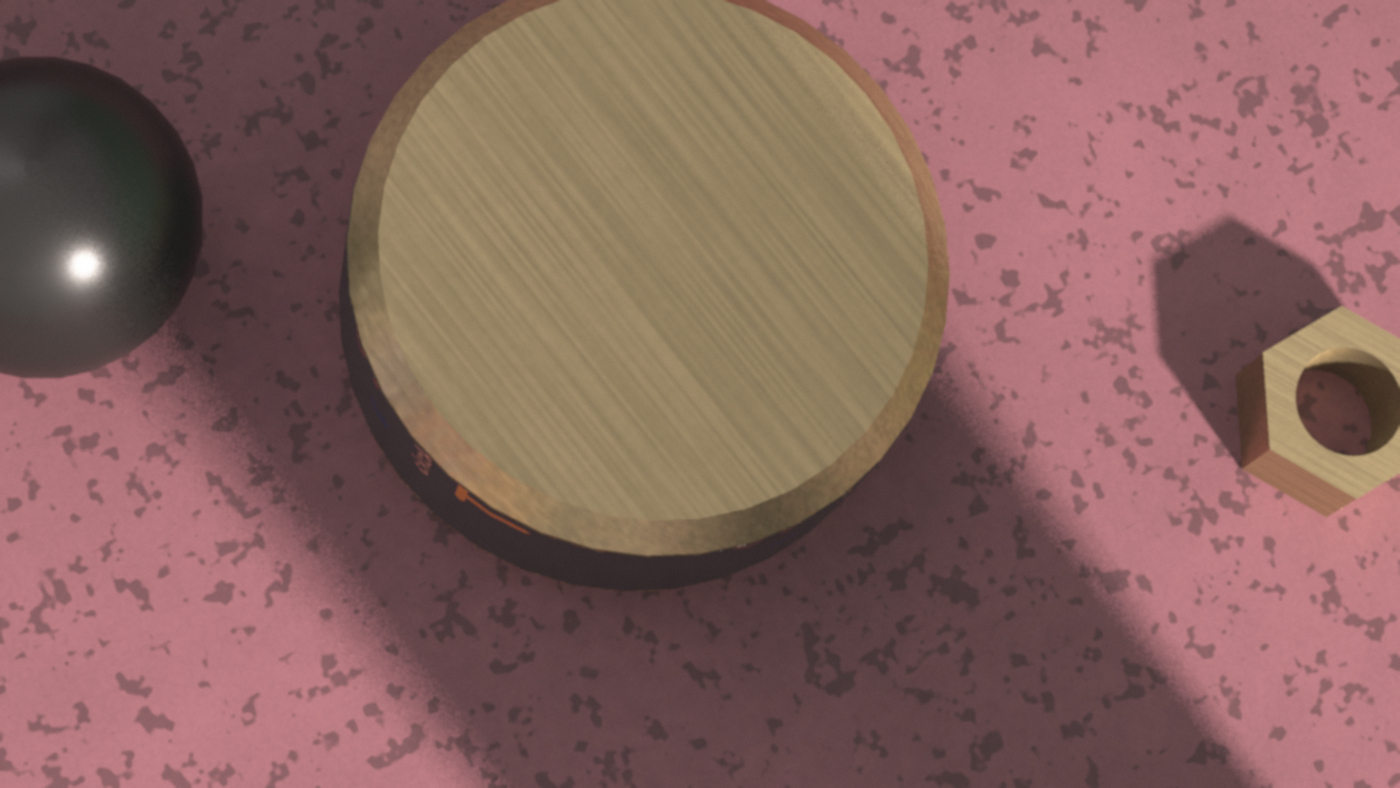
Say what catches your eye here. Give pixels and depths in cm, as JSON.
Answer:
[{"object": "can", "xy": [640, 285], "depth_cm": 44.5}]

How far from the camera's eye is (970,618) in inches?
18.76

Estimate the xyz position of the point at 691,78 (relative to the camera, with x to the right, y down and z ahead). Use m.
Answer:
(-0.001, -0.044, 0.453)

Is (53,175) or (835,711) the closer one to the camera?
(53,175)

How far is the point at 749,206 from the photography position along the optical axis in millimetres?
450

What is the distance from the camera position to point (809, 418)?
44.4 centimetres

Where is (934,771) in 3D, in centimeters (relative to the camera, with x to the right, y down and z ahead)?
(3.4, 5.5, 47.0)

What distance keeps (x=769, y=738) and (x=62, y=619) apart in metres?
0.103

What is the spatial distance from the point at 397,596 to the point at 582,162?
6.9 centimetres

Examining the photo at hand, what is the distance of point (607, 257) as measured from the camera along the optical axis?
445 mm

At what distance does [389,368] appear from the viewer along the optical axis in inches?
17.27

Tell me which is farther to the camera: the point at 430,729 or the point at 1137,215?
the point at 1137,215

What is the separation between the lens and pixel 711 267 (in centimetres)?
44.7

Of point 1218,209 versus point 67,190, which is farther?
point 1218,209

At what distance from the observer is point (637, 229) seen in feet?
1.465

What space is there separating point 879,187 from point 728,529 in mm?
54

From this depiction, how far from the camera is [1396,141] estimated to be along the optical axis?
50.6 centimetres

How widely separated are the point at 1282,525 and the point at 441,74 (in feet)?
0.477
